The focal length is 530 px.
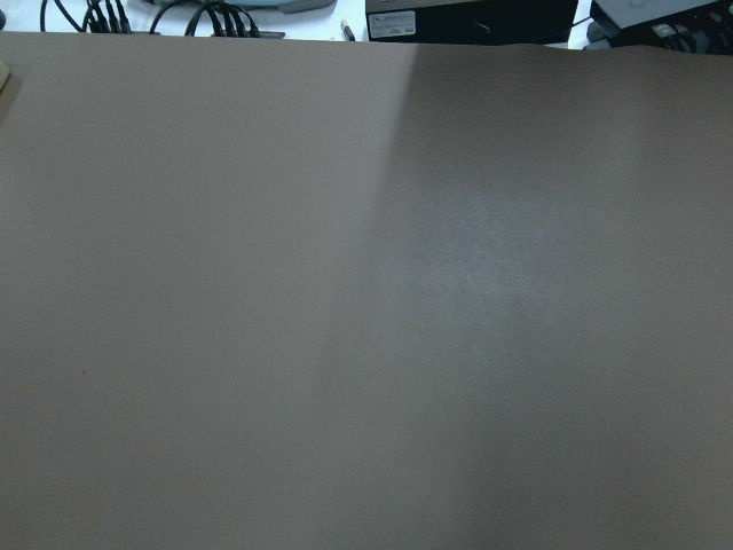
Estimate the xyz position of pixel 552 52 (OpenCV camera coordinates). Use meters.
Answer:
(0.164, -0.196, 0.469)

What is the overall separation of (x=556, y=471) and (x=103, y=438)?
30.0 centimetres

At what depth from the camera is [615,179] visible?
0.407m

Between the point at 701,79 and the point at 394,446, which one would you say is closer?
the point at 394,446

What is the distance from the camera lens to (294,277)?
40.2cm

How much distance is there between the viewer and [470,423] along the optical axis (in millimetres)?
342

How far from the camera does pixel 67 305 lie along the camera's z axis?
414 millimetres

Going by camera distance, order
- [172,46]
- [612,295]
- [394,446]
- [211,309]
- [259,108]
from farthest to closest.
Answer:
[172,46] > [259,108] > [211,309] > [612,295] > [394,446]

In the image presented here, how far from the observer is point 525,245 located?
0.391 m

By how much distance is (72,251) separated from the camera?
43.6cm

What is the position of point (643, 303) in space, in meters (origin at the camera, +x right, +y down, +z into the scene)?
(0.189, 0.020, 0.363)

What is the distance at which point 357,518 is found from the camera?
12.79 inches

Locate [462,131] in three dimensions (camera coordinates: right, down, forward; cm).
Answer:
(7.9, -11.9, 44.3)

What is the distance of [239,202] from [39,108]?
24.9 centimetres

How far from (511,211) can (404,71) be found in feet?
0.564

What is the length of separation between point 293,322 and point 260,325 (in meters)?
0.025

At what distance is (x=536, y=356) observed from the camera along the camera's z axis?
0.355m

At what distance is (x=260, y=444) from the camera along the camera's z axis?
351 millimetres

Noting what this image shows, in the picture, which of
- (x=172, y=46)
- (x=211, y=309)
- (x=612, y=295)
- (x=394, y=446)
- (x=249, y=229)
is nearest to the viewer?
(x=394, y=446)

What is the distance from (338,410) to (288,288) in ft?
0.329

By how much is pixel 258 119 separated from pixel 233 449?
283 millimetres

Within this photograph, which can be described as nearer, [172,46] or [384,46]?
[384,46]

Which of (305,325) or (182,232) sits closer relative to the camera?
(305,325)
